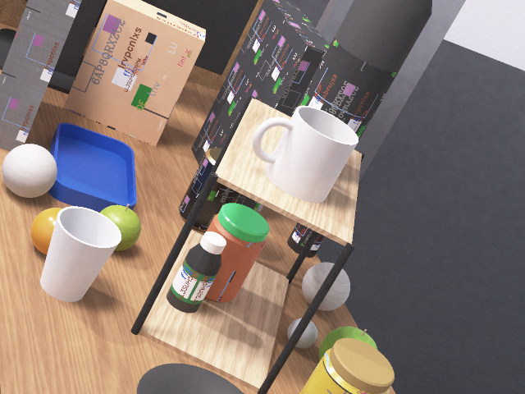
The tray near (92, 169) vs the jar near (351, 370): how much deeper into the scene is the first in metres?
I'd say 0.37 m.
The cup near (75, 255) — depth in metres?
1.07 m.
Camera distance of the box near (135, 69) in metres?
Maybe 1.51 m.
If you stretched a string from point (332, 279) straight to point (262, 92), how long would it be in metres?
About 0.48 m.
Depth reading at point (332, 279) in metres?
About 1.06 m.
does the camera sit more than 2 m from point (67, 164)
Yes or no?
no
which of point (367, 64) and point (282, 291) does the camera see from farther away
Point (282, 291) is deeper.
